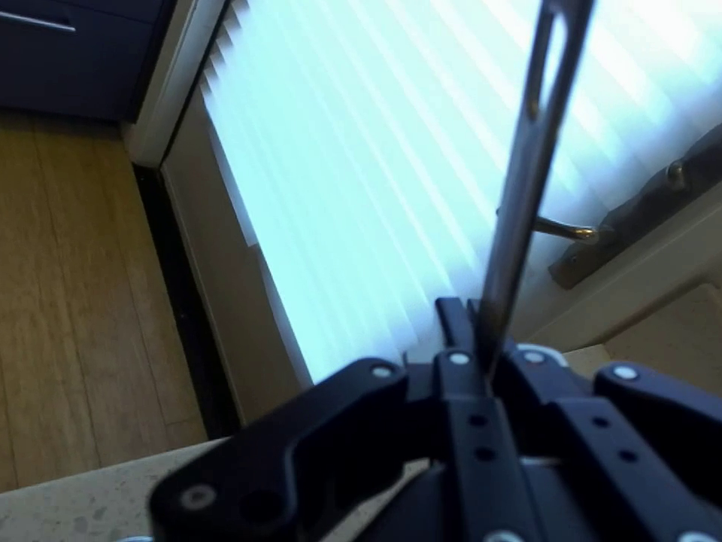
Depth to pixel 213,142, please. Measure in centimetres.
The camera is 126.4 centimetres from pixel 213,142.
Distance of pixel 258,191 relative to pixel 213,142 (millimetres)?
Estimated: 237 millimetres.
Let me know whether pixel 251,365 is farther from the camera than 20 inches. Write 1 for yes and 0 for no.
1
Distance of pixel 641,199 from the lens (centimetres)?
Looks like 54.3 centimetres.
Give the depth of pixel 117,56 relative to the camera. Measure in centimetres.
I'd say 132.8 centimetres.
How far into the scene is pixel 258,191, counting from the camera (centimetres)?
Close to 111.6 centimetres.
